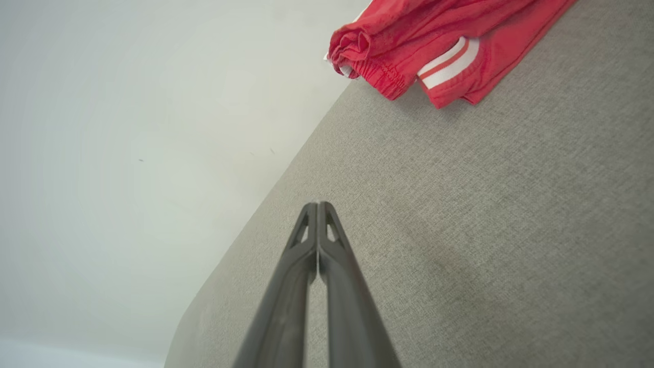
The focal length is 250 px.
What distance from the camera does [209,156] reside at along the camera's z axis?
23.95 inches

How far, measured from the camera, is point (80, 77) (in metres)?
0.481

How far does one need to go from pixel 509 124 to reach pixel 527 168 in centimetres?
3.8

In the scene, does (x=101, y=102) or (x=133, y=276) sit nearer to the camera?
(x=101, y=102)

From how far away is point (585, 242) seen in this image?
0.111 metres

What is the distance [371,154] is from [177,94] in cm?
48.3

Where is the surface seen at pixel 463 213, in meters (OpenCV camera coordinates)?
(0.089, 0.007, 0.161)

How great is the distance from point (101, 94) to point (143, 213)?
0.295 m

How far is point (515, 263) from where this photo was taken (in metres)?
0.129

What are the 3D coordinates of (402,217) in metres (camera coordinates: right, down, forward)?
(0.060, 0.011, 0.198)

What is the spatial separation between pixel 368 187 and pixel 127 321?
102.1cm

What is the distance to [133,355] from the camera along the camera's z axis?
926 mm

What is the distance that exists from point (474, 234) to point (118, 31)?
2.201 feet

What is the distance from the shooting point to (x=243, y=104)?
0.563 meters

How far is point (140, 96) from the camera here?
1.704 feet

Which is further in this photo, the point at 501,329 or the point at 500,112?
the point at 500,112

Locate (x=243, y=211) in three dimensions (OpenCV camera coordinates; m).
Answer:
(-0.230, 0.023, 0.697)

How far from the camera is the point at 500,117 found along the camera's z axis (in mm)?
170

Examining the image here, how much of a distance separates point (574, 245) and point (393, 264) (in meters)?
0.102

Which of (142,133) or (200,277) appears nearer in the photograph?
(142,133)

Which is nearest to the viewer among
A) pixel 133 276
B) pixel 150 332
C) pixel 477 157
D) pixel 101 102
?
pixel 477 157

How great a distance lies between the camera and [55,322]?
789mm

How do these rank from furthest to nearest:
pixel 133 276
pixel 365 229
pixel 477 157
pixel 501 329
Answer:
pixel 133 276, pixel 365 229, pixel 477 157, pixel 501 329
